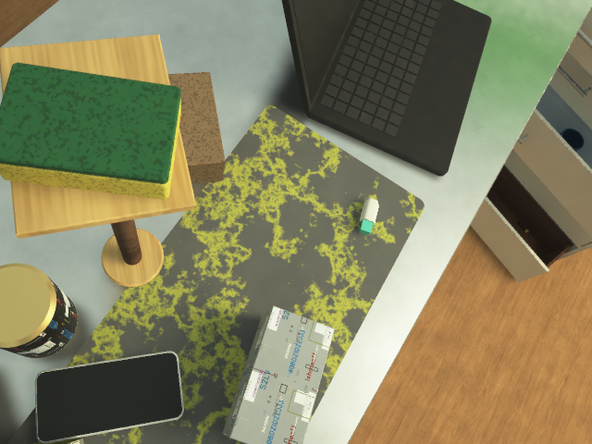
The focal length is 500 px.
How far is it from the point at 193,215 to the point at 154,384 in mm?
196

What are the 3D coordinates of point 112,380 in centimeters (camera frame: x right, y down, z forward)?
(-19.0, 16.4, 50.3)

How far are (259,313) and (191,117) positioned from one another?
240mm

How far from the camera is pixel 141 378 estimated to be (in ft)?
1.675

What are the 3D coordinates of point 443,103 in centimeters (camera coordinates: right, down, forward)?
(20.8, -16.8, 72.2)

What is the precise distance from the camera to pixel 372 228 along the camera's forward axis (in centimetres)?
64.1

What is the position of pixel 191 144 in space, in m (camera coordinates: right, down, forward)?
(-0.121, -0.089, 0.564)

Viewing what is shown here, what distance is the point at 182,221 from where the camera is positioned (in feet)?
1.927

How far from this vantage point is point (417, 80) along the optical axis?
727mm

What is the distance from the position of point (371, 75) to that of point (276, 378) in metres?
0.443

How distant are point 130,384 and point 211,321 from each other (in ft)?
0.350

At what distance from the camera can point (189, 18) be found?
69.1 centimetres

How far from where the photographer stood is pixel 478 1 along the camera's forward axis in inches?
32.53

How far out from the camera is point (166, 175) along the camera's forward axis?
0.259 m

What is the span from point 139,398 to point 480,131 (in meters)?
0.575

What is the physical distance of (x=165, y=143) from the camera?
0.870 feet

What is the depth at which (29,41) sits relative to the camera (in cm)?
62.4

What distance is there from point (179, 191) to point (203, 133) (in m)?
0.300

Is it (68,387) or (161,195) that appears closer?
(161,195)
